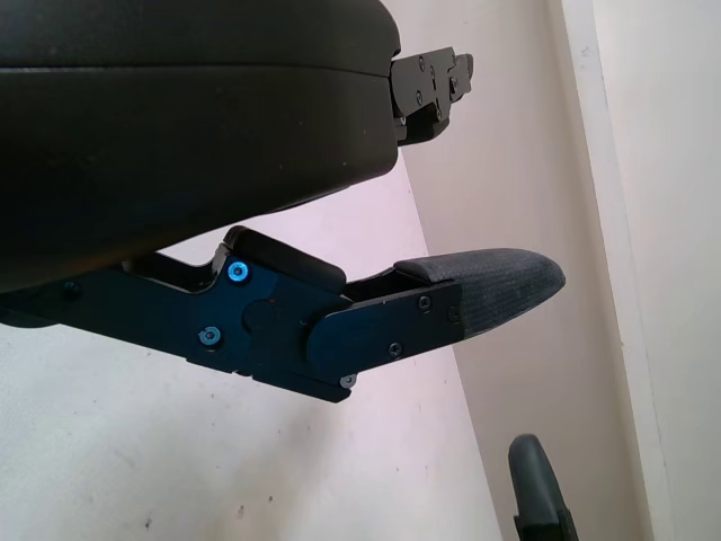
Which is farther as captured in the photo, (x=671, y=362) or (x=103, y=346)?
(x=671, y=362)

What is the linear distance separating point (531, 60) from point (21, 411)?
49.0 centimetres

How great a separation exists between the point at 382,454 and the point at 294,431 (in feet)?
0.362

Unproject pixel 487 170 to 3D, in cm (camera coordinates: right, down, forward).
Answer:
(14.4, -10.9, 49.6)

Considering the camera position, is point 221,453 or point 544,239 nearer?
point 221,453

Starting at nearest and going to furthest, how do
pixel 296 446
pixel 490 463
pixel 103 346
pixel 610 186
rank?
pixel 103 346, pixel 296 446, pixel 610 186, pixel 490 463

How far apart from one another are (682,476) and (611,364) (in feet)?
0.556

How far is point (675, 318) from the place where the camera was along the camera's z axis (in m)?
0.481

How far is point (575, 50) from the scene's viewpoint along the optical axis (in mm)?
407

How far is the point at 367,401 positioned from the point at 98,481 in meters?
0.209

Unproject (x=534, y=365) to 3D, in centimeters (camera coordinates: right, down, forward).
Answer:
(21.6, 12.0, 54.2)

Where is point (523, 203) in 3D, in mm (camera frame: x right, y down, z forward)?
(183, -72, 492)

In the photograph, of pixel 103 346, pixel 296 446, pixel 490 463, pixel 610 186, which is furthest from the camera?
pixel 490 463

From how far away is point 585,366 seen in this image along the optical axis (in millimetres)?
521

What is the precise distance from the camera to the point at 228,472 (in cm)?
20.0

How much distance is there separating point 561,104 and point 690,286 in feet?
0.781

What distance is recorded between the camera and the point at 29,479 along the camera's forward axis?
0.434ft

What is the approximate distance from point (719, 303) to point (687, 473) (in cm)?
21.9

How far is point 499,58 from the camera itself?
45.6 cm

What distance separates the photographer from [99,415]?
0.511 feet

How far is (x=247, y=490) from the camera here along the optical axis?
207 mm

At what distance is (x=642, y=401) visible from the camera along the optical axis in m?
0.492

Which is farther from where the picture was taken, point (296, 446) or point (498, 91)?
point (498, 91)
